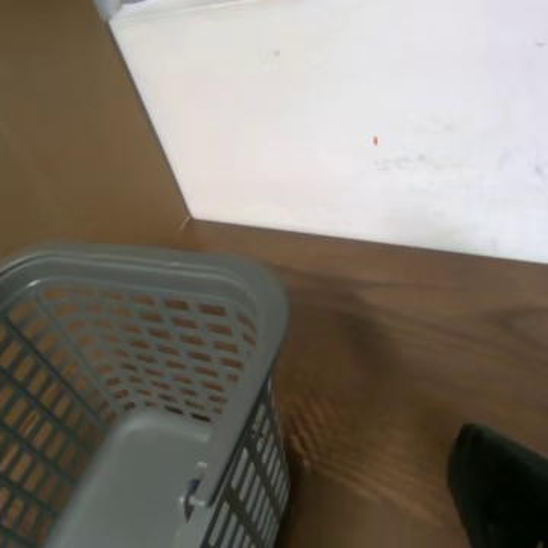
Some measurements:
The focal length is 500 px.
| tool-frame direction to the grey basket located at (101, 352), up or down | Down. |
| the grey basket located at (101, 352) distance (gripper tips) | 17.6 inches. |
